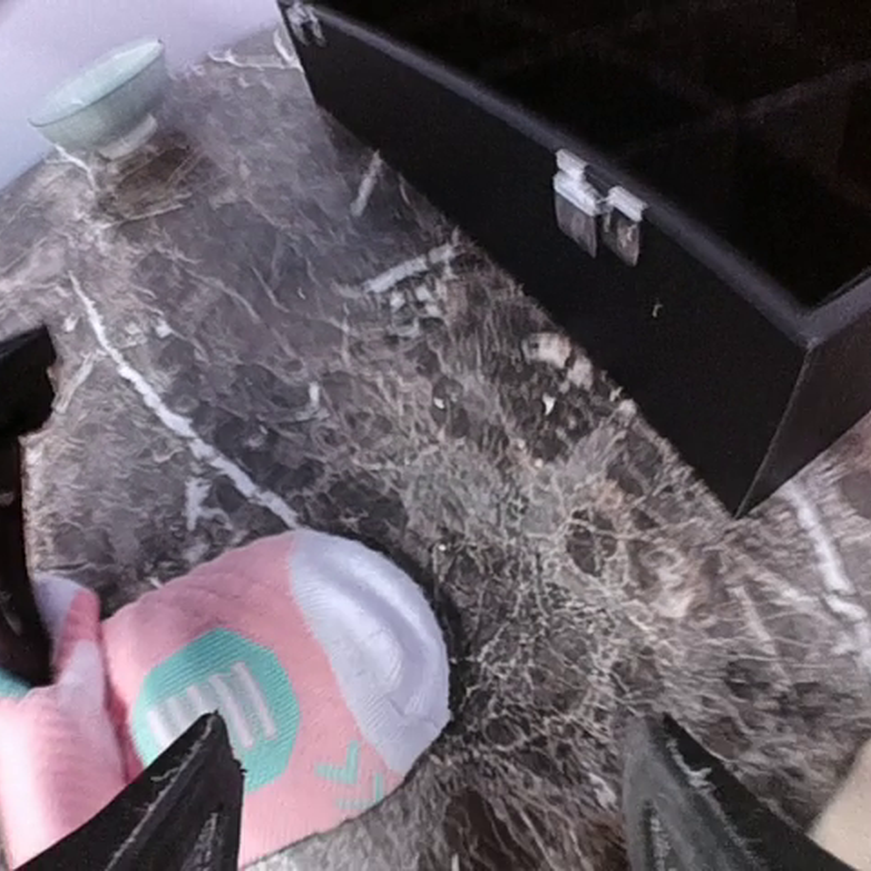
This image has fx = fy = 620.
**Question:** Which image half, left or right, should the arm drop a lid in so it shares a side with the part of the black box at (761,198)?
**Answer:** right

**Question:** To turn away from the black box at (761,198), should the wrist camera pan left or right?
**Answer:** left

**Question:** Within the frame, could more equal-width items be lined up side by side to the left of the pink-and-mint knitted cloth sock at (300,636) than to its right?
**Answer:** no

